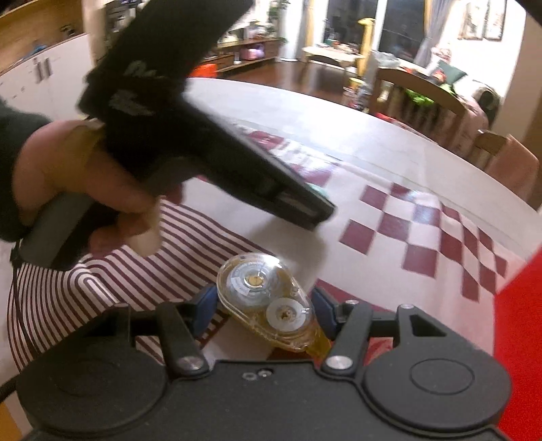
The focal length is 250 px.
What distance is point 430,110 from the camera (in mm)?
1160

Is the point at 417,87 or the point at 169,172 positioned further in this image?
the point at 417,87

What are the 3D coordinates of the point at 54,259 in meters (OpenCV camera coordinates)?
(-0.120, 0.015, 0.105)

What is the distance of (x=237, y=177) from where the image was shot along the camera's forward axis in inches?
4.27

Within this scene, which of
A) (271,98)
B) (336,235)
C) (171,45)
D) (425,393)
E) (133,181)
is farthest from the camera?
(271,98)

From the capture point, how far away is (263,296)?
138 millimetres

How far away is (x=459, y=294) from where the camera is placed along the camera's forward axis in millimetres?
172

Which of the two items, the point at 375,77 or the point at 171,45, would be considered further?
the point at 375,77

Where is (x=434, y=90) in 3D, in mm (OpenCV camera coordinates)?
(729, -614, 783)

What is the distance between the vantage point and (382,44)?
309.2 centimetres

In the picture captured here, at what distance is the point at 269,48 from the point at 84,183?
13.965ft

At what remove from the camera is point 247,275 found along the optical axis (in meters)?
0.15

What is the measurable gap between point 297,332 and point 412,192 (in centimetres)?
23.7

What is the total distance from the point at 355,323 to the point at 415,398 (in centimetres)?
3.9

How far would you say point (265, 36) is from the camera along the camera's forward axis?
10.227ft

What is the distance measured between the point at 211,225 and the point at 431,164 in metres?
0.35

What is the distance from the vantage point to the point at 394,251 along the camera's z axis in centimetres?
20.9
